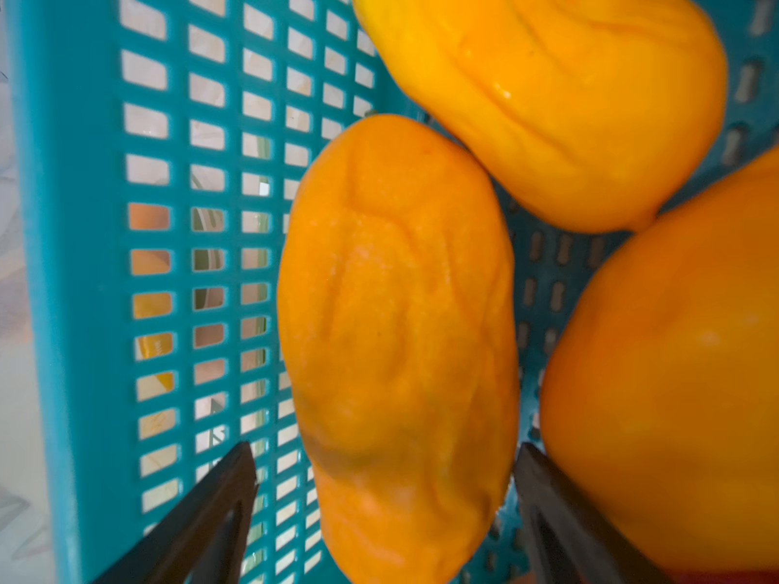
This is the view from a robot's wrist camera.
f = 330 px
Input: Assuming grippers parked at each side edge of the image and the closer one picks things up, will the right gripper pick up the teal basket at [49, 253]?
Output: no
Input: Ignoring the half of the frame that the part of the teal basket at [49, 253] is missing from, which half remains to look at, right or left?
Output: left
